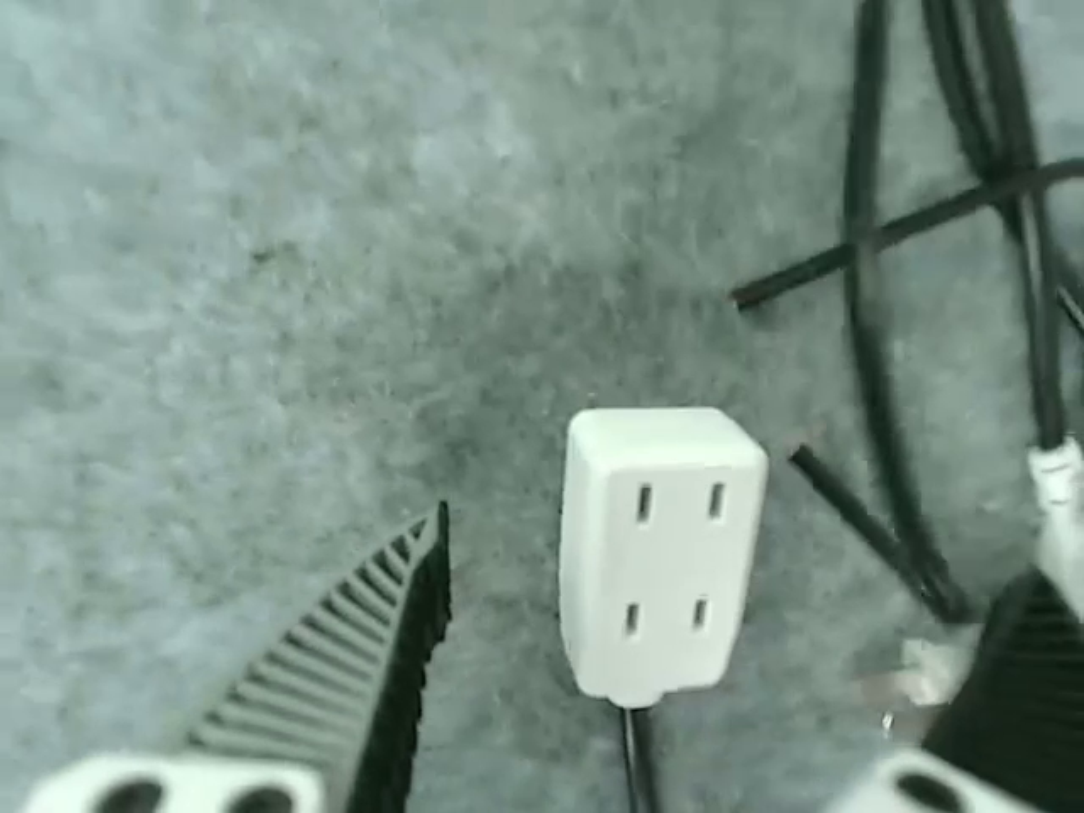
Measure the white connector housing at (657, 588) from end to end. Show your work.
Real span ≈ 5.3 cm
Opposite edges: (650, 705), (670, 409)
Span in the image = √((670 − 650)² + (705 − 409)²) = 297 px
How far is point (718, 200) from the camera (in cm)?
13.9
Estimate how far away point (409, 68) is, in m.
0.127
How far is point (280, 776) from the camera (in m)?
0.072
